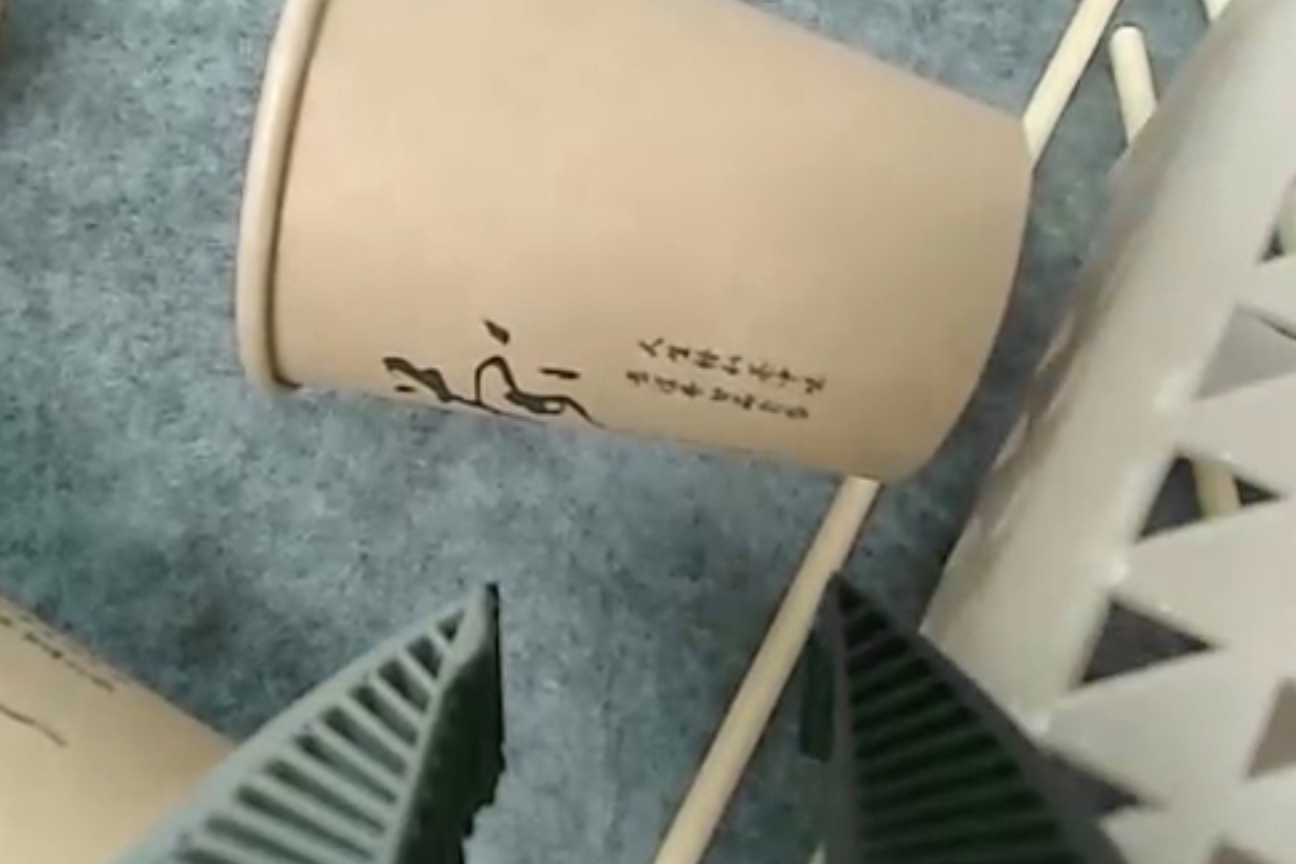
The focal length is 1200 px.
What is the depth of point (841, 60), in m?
0.150
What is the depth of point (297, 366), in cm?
15.0
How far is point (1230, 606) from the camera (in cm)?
13.7
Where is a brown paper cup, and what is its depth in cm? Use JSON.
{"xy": [572, 188], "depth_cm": 13.5}
